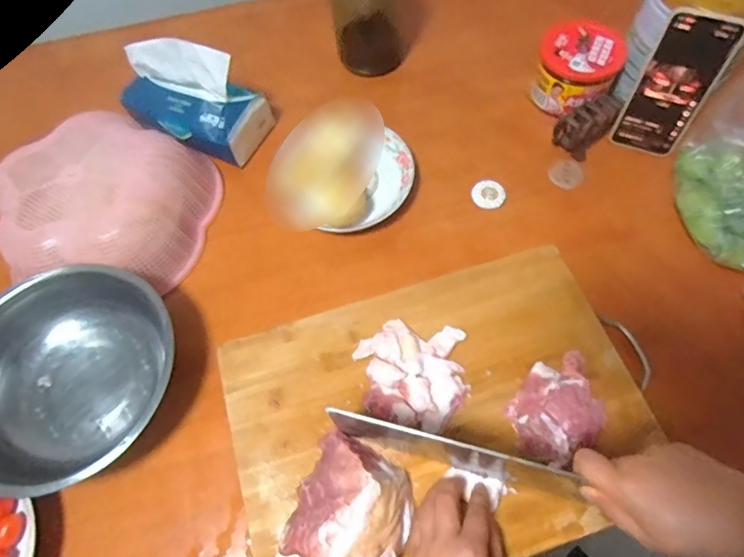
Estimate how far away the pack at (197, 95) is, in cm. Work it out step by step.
Endpoints: (126, 55), (275, 124)
Actual size ≈ 21.1 cm
Apparent size = √((275 - 126)² + (124 - 55)²) = 164 px
Focal length ≈ 480 px
Depth = focal length · actual size / apparent size = 480 · 21.1 / 164 = 61.8 cm
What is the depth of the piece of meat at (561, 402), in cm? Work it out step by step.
Endpoints: (532, 366), (569, 465)
Actual size ≈ 10.3 cm
Apparent size = √((569 - 532)² + (465 - 366)²) = 106 px
Depth = focal length · actual size / apparent size = 480 · 10.3 / 106 = 46.6 cm
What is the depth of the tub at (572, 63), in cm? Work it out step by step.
Endpoints: (558, 24), (559, 118)
Actual size ≈ 12.4 cm
Apparent size = √((559 - 558)² + (118 - 24)²) = 94 px
Depth = focal length · actual size / apparent size = 480 · 12.4 / 94 = 63.3 cm
